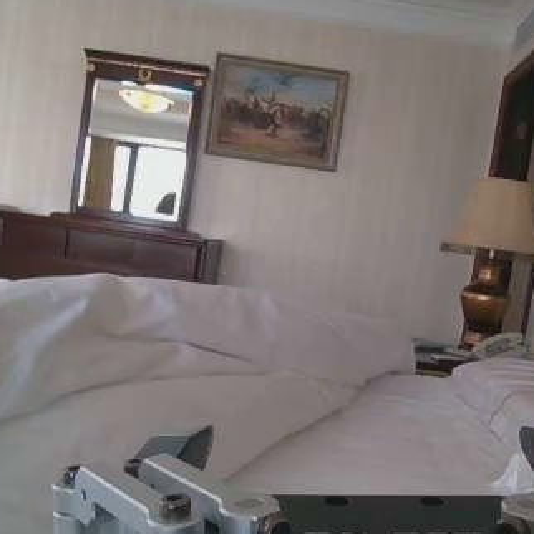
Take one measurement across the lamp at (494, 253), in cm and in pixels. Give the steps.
Actual size ≈ 54.4 cm
Edges: (481, 180), (505, 312)
Size in pixels = √((505 - 481)² + (312 - 180)²) = 134 px
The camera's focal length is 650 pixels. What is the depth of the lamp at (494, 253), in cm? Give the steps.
Distance from the camera = focal length × actual size / size in pixels = 650 × 54.4 / 134 = 263.9 cm
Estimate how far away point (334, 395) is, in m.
1.429
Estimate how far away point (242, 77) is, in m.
3.822
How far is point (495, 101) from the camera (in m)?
3.863
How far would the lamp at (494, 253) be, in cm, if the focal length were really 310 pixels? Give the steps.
Distance from the camera = focal length × actual size / size in pixels = 310 × 54.4 / 134 = 125.9 cm
